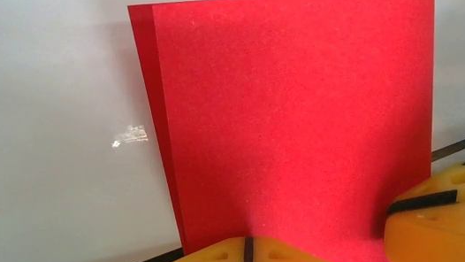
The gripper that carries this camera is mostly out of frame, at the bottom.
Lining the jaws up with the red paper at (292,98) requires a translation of 1.2 cm to the right and 3.6 cm up.
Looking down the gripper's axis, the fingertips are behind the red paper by 2.1 cm.
